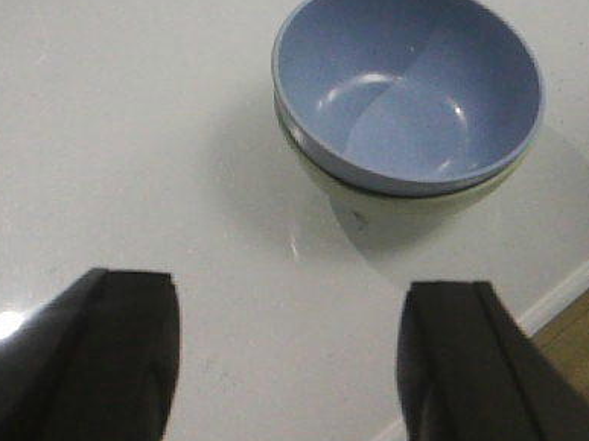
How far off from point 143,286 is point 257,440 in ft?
0.828

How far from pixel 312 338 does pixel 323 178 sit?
7.9cm

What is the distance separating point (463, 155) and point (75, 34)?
0.267m

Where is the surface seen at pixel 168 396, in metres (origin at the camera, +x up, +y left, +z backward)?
(-0.025, 0.018, -0.108)

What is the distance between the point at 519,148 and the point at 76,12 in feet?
1.031

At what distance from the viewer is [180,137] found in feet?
1.432

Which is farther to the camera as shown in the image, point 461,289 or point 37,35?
point 37,35

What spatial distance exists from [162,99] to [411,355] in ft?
1.219

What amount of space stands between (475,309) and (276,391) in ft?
0.862

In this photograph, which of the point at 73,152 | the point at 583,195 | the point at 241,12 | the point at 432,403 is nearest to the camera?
the point at 432,403

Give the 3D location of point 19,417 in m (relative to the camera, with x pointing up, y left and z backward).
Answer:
(-0.020, 0.029, -0.080)

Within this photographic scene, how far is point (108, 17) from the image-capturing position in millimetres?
492

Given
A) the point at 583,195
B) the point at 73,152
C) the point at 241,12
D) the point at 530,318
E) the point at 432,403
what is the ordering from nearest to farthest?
the point at 432,403, the point at 530,318, the point at 583,195, the point at 73,152, the point at 241,12

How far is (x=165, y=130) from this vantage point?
1.445 ft

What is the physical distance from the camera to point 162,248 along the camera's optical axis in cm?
40.0

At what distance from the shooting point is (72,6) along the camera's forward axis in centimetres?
50.0

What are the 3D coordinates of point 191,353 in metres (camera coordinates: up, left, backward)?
(-0.064, 0.050, -0.370)

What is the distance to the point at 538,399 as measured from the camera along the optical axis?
0.089 metres

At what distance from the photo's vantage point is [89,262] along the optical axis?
0.399 m

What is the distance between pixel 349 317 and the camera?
0.374 metres

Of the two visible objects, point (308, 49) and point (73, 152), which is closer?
point (308, 49)

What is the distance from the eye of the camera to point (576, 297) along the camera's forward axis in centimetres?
37.5

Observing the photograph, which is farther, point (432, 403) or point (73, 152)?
point (73, 152)
